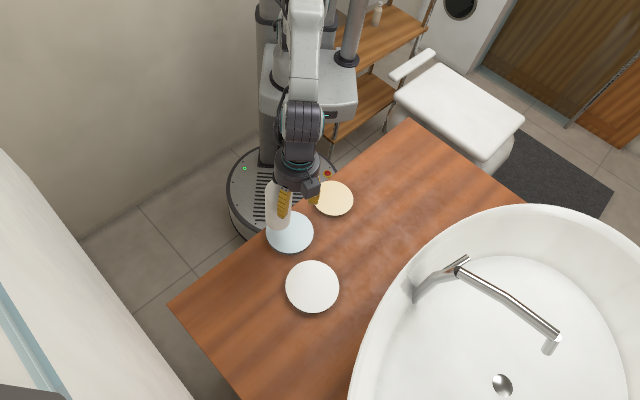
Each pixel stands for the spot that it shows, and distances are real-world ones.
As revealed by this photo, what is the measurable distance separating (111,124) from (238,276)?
3.247 ft

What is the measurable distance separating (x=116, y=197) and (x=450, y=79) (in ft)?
5.809

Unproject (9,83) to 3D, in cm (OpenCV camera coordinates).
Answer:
(-94.3, -35.4, 108.6)

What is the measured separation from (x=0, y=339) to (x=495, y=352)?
35.60 inches

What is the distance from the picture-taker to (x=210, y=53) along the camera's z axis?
1.565 m

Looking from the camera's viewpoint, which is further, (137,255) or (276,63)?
(137,255)

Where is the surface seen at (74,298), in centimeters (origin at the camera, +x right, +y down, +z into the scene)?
(-28.4, 11.4, 41.4)

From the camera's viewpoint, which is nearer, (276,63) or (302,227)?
(302,227)

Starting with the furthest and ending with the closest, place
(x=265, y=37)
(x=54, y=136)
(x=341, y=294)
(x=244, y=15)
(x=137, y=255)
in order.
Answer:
1. (x=137, y=255)
2. (x=244, y=15)
3. (x=54, y=136)
4. (x=265, y=37)
5. (x=341, y=294)

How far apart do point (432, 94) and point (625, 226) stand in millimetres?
1531

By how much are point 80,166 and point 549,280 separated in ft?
5.577

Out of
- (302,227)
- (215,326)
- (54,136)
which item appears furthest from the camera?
(54,136)

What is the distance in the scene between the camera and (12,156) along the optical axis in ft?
4.056

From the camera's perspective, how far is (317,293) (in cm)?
85.0

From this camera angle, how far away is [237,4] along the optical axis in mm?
1499

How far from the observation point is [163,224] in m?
1.827

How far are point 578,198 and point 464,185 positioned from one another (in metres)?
1.618

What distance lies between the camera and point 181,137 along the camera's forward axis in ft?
5.825

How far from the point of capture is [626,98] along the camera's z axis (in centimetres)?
234.6

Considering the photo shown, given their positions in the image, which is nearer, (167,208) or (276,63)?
(276,63)

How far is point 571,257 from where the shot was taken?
92.6 cm

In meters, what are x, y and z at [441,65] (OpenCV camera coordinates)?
(0.649, -0.718, 1.910)

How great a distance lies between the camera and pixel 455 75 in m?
1.878
